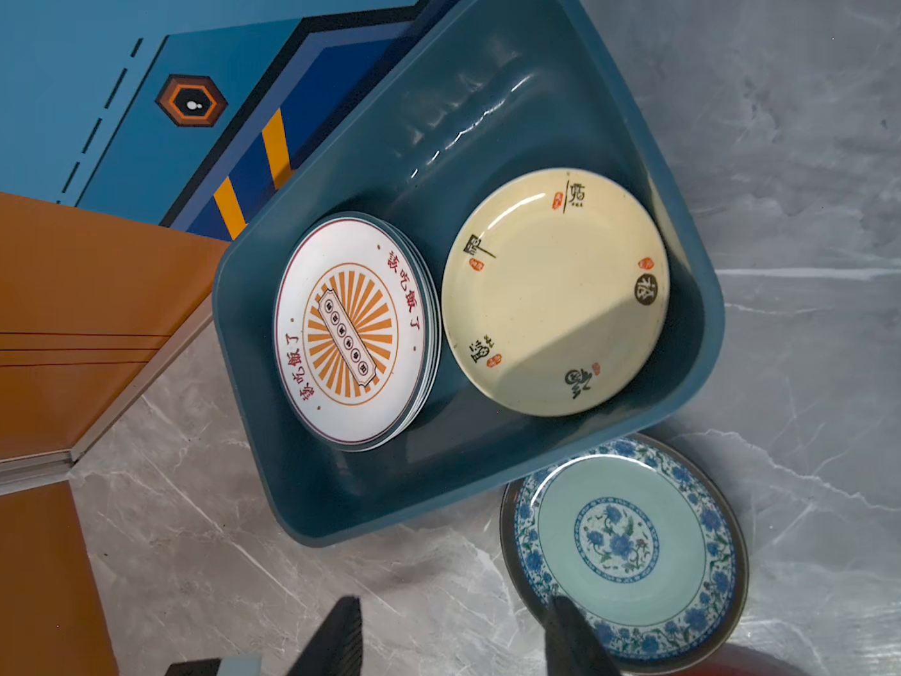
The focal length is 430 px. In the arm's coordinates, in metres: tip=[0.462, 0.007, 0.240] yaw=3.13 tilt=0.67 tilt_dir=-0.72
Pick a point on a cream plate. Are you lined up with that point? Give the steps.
Cream plate: at (557, 279)
Where the gripper would land if lowered straight down: (618, 438)
Error right in the image ≈ -0.041 m
Error up in the image ≈ 0.101 m
Image right, in the arm's axes = (cos(yaw), sin(yaw)) = (cos(3.13), sin(3.13)) = (-1.000, 0.012)
Image up, in the arm's axes = (-sin(yaw), cos(yaw)) = (-0.012, -1.000)
Move = error right × image right + error up × image up = -0.041 × (-1.000, 0.012) + 0.101 × (-0.012, -1.000) = (0.040, -0.101) m
New position = tip + move = (0.462, 0.007) + (0.040, -0.101) = (0.502, -0.094) m
Length of the move = √(0.040² + (-0.101)²) = 0.109 m
Lined up (within 0.02 m)? 0.109 ≥ 0.02, so no
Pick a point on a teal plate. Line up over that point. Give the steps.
Teal plate: at (621, 535)
Where the gripper would land if lowered straight down: (618, 438)
Error right in the image ≈ 0.002 m
Error up in the image ≈ -0.064 m
Image right, in the arm's axes = (cos(yaw), sin(yaw)) = (cos(3.13), sin(3.13)) = (-1.000, 0.012)
Image up, in the arm's axes = (-sin(yaw), cos(yaw)) = (-0.012, -1.000)
Move = error right × image right + error up × image up = 0.002 × (-1.000, 0.012) + (-0.064) × (-0.012, -1.000) = (-0.001, 0.064) m
New position = tip + move = (0.462, 0.007) + (-0.001, 0.064) = (0.461, 0.071) m
Length of the move = √((-0.001)² + 0.064²) = 0.064 m
Lined up to begin with (within 0.02 m)? 0.064 ≥ 0.02, so no
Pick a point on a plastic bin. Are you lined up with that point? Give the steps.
Plastic bin: at (506, 97)
Where the gripper would land if lowered straight down: (618, 438)
Error right in the image ≈ -0.077 m
Error up in the image ≈ 0.220 m
Image right, in the arm's axes = (cos(yaw), sin(yaw)) = (cos(3.13), sin(3.13)) = (-1.000, 0.012)
Image up, in the arm's axes = (-sin(yaw), cos(yaw)) = (-0.012, -1.000)
Move = error right × image right + error up × image up = -0.077 × (-1.000, 0.012) + 0.220 × (-0.012, -1.000) = (0.074, -0.221) m
New position = tip + move = (0.462, 0.007) + (0.074, -0.221) = (0.536, -0.214) m
Length of the move = √(0.074² + (-0.221)²) = 0.233 m
Lined up (within 0.02 m)? 0.233 ≥ 0.02, so no
